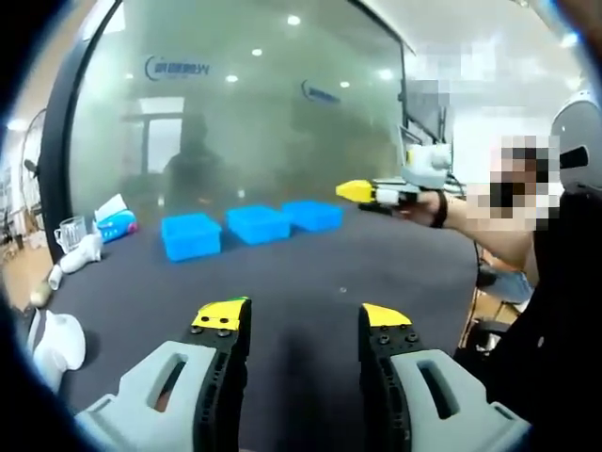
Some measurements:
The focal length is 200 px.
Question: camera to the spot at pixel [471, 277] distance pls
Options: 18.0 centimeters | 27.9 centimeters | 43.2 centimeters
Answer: 27.9 centimeters

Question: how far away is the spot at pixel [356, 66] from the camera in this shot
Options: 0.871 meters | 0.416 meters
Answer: 0.871 meters

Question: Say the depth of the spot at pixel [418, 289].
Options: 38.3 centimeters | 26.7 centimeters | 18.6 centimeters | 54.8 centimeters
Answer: 26.7 centimeters

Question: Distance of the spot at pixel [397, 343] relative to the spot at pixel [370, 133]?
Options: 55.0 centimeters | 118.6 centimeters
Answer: 118.6 centimeters

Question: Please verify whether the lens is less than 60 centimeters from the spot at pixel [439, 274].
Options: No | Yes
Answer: Yes

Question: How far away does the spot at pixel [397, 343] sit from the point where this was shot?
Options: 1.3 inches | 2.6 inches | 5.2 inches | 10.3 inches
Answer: 2.6 inches

